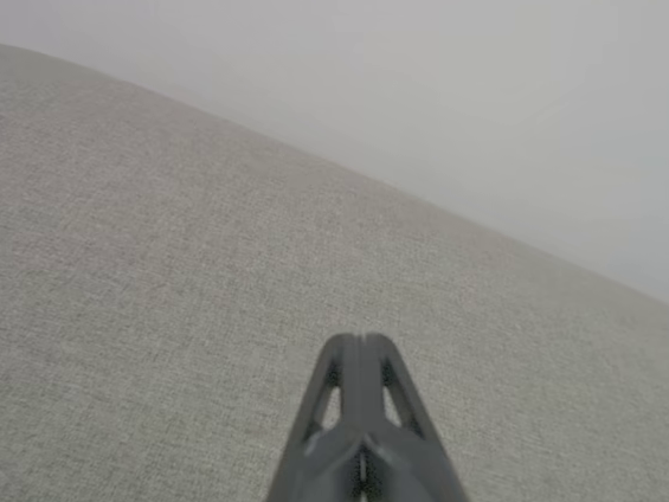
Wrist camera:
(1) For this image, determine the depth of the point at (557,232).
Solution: 708 mm.
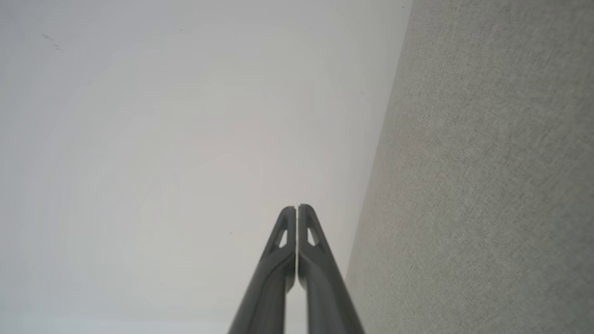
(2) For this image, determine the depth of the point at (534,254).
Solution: 141 mm.
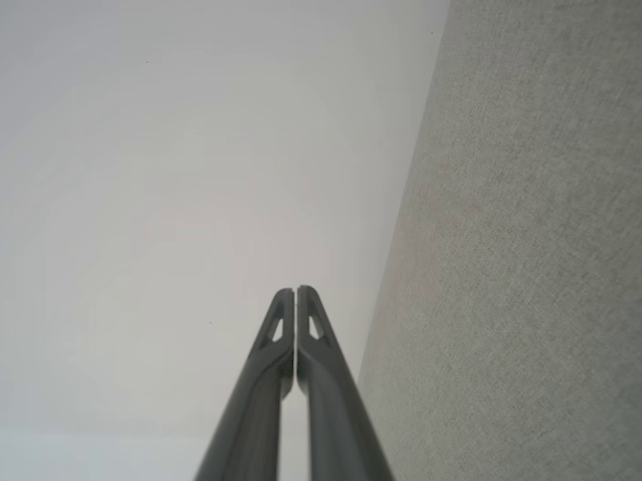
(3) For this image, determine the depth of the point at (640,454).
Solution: 134 mm.
